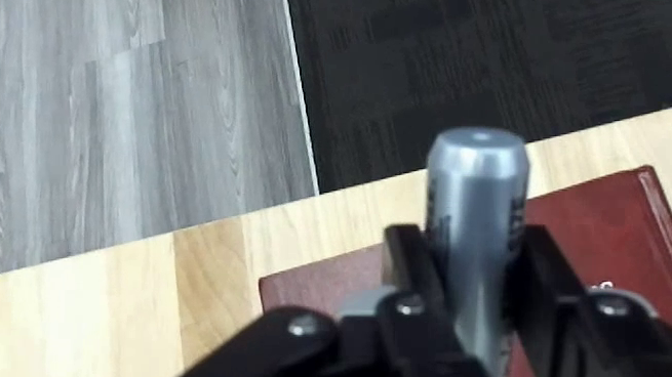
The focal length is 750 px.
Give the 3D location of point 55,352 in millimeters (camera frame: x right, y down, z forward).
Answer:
(-164, 96, 437)

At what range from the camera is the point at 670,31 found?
52.79 inches

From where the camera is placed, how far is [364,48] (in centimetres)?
149.0

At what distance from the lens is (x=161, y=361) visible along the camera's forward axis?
0.419 metres

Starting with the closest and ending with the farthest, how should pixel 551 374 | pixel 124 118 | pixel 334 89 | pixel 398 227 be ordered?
pixel 551 374 → pixel 398 227 → pixel 334 89 → pixel 124 118

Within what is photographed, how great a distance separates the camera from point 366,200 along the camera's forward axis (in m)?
0.422

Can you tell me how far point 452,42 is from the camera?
144.4 centimetres

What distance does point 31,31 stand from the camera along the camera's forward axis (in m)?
1.721

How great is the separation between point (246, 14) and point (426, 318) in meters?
1.532

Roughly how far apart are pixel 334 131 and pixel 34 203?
2.131 ft

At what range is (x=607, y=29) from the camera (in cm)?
137.3

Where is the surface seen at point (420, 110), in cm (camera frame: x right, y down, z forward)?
(15.7, -14.7, 141.5)

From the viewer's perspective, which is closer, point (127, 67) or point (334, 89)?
point (334, 89)

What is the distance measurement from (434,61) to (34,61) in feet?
2.950

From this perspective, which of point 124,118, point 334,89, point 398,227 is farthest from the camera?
point 124,118

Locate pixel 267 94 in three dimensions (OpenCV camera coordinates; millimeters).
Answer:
(-138, -188, 1514)

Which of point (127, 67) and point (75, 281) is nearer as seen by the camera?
point (75, 281)

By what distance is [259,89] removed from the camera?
1522mm

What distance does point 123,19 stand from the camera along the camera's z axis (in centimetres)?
166.9

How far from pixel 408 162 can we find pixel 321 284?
103.0cm

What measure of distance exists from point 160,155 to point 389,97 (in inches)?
18.78

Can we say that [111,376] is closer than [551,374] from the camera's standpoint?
No

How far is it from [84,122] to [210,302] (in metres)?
1.281
